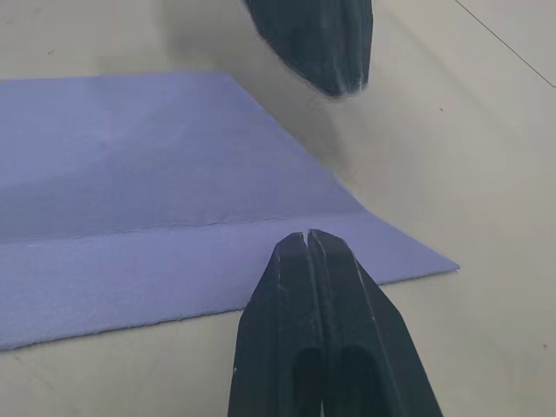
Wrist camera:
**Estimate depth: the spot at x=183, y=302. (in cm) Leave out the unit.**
8.9

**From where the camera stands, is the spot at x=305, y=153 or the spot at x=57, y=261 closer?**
spot at x=57, y=261

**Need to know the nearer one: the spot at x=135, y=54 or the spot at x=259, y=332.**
spot at x=259, y=332

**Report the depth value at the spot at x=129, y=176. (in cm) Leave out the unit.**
10.7

